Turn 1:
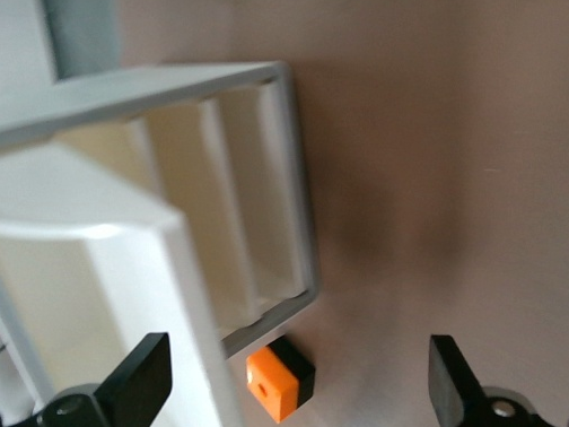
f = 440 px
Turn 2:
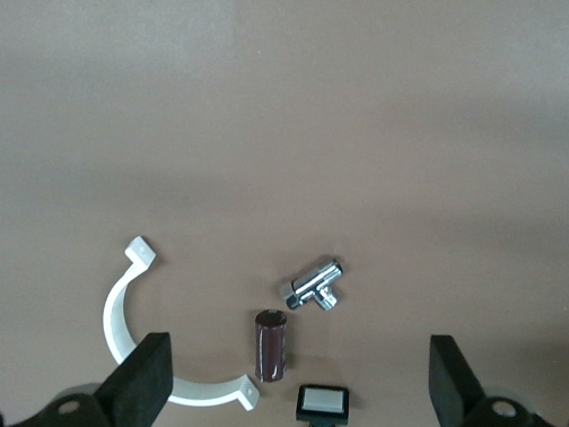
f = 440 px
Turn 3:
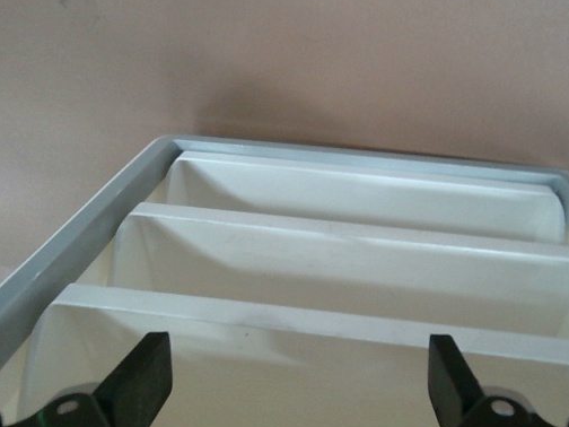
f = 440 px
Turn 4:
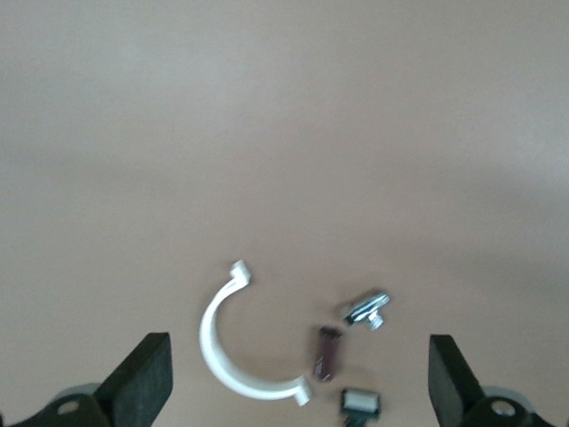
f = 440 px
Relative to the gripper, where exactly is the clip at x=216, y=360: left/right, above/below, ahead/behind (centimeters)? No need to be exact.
Left 13 centimeters / down 18 centimeters / forward 37 centimeters.
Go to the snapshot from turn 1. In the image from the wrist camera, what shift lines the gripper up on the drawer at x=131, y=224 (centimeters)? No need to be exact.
Left 10 centimeters / up 4 centimeters.
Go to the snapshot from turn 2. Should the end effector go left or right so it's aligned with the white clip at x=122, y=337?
Left.
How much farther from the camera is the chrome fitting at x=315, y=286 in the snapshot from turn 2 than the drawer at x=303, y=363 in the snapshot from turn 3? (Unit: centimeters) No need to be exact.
21 centimeters.
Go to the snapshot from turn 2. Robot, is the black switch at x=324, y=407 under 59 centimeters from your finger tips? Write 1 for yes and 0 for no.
1
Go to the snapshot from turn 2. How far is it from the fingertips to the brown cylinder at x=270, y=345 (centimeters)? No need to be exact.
25 centimeters.
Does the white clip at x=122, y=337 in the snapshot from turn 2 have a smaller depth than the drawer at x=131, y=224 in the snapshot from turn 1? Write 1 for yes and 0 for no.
0
